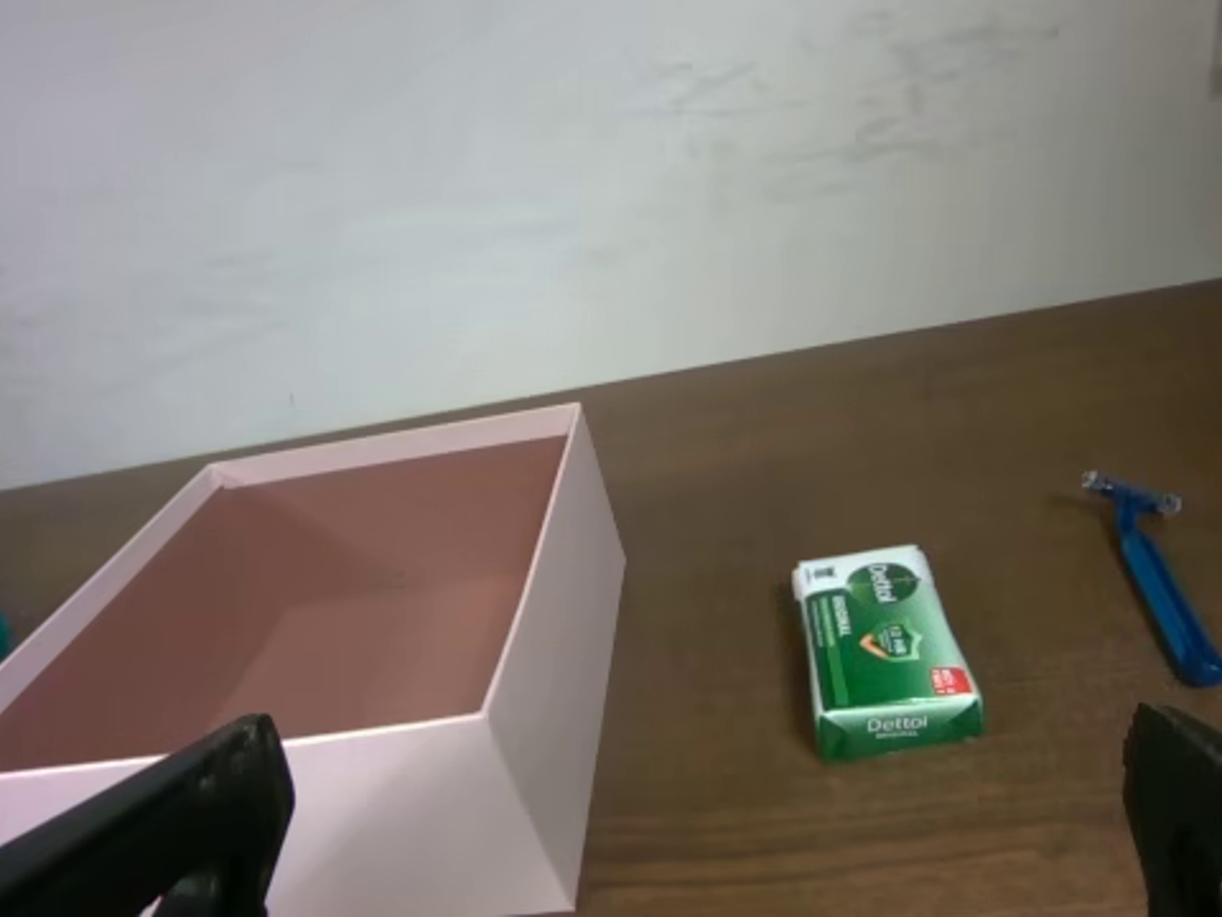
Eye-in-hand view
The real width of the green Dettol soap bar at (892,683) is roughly 2.0 inches.
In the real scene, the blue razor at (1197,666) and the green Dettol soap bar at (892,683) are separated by 4.4 inches, point to point.
